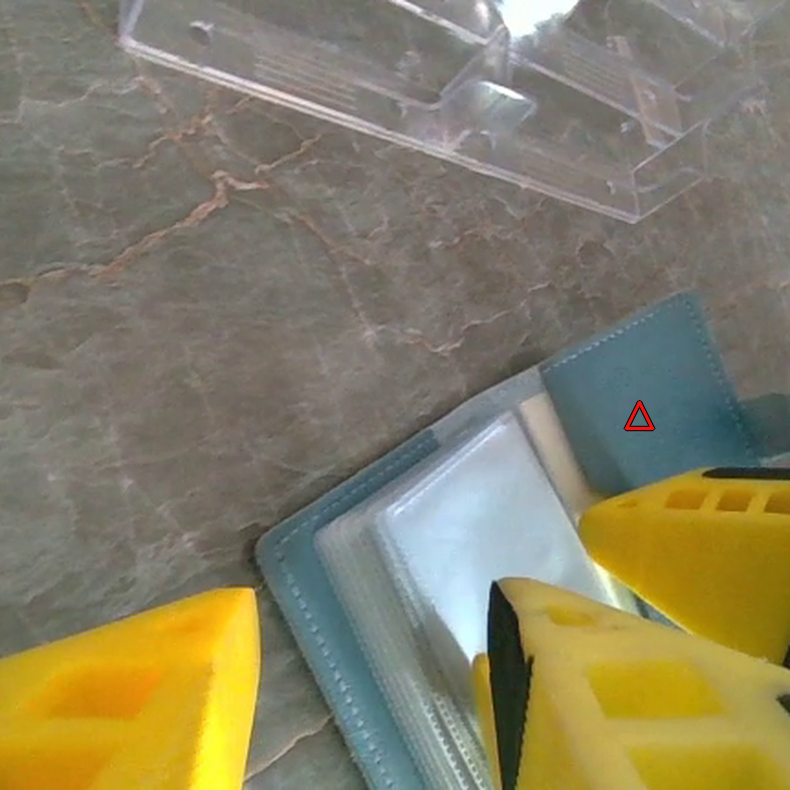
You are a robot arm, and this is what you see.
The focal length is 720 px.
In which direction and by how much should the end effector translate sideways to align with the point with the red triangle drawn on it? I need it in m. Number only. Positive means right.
0.084

